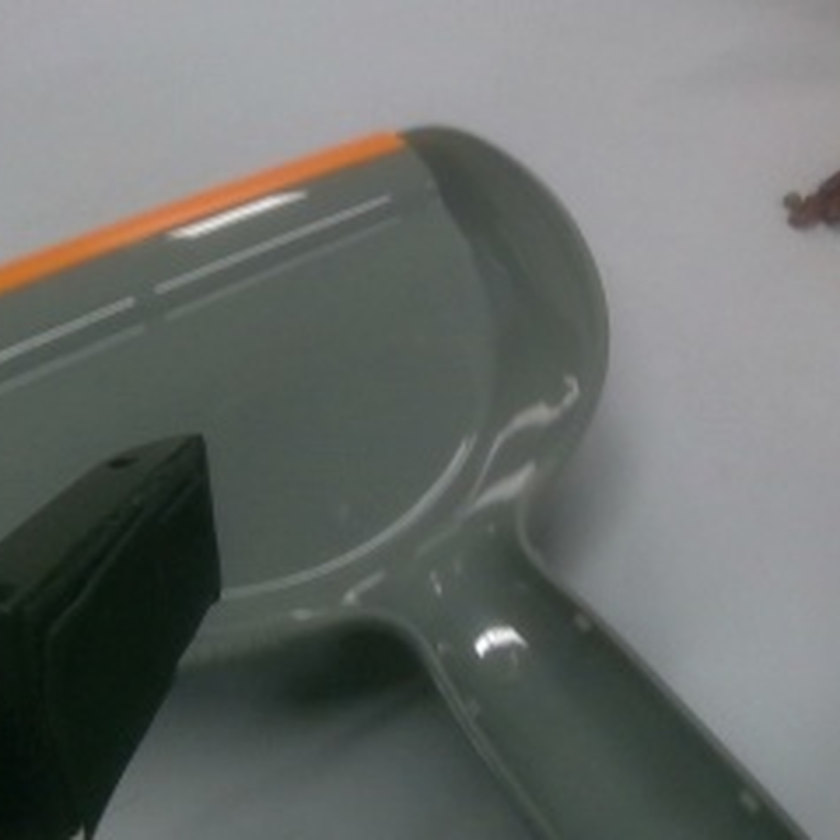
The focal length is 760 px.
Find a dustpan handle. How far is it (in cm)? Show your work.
Position in the image: (610, 768)
Edges: (511, 790), (640, 667)
Size in pixels = sqrt((640 - 511)**2 + (790 - 667)**2) = 178 px
True size ~ 3.5 cm
Distance from the camera = focal length * true size / size in pixels = 760 * 3.5 / 178 = 14.9 cm
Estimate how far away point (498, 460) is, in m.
0.182
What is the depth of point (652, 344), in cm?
20.8
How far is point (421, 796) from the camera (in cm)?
13.8
